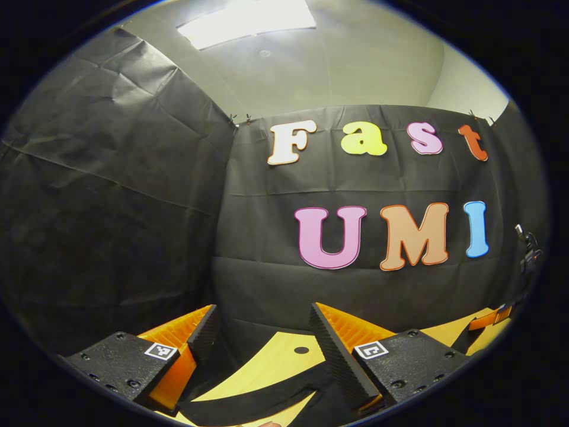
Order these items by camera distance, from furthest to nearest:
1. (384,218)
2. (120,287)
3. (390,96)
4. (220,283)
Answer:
(390,96), (220,283), (384,218), (120,287)

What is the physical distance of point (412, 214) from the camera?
0.640 metres

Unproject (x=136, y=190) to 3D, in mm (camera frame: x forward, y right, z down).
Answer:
(433, -441, -83)

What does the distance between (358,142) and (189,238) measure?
92.7 cm

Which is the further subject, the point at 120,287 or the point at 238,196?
the point at 238,196

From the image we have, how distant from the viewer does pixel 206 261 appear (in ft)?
2.679

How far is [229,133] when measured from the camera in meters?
1.054

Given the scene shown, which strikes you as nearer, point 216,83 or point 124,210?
point 124,210

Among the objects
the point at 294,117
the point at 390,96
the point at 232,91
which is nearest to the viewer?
the point at 294,117

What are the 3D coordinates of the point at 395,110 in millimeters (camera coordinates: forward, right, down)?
(774, 655, -661)

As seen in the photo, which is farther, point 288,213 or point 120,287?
point 288,213

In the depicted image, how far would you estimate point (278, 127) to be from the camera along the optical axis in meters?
1.044

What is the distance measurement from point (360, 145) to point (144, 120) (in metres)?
0.919

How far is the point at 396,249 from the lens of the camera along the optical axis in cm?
64.0

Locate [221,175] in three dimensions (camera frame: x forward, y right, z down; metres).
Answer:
(0.984, -0.348, -0.240)

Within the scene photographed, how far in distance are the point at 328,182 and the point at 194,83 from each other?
87.6cm

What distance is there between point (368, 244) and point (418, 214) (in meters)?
0.259

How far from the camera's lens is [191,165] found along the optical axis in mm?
715

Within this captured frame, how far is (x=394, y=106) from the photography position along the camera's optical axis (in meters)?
0.782

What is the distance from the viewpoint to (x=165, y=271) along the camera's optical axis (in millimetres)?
542

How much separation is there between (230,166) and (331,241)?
76.2 cm

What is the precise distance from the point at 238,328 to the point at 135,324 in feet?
1.707

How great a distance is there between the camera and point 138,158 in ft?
1.400
